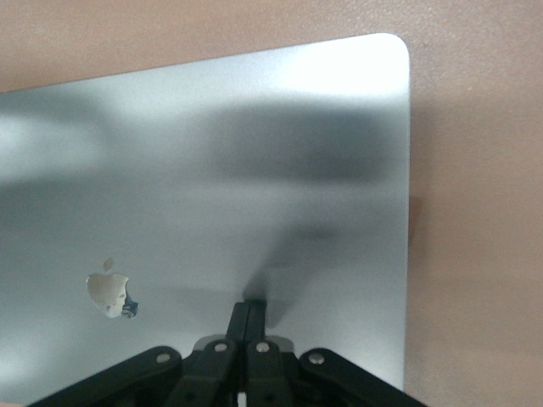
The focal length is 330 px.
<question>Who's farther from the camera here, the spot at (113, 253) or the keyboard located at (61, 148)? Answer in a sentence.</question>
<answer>I can't spot any keyboard.</answer>
<question>Where in the image do you see the lid, and how far from the camera (in centimeters)?</question>
<answer>(212, 169), 14.0cm</answer>
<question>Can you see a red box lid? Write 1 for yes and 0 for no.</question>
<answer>0</answer>
<question>Compute the depth of the spot at (439, 213) in camera coordinates. [centimeters] Tell me briefly.</question>
<answer>Roughly 13.4cm.</answer>
<question>Please give distance of the spot at (15, 15) from the spot at (63, 177). [centimeters] Tell me briefly.</question>
<answer>Best guess: 7.5cm.</answer>
